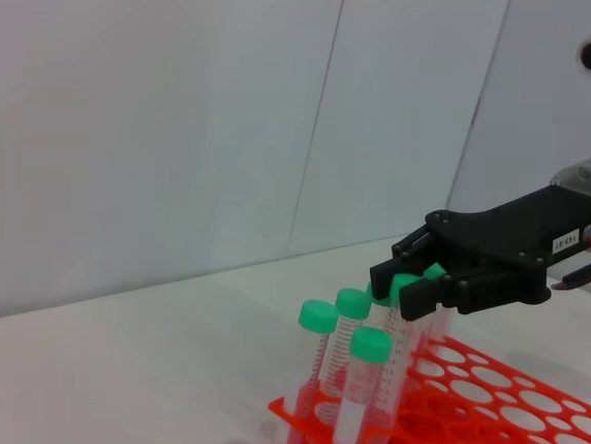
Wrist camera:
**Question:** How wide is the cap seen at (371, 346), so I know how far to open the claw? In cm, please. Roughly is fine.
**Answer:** 2 centimeters.

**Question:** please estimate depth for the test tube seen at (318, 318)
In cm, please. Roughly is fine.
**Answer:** 34 centimeters.

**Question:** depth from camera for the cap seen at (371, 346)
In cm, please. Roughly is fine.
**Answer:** 32 centimeters.

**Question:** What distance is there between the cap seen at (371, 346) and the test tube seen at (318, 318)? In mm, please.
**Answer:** 34 millimeters.

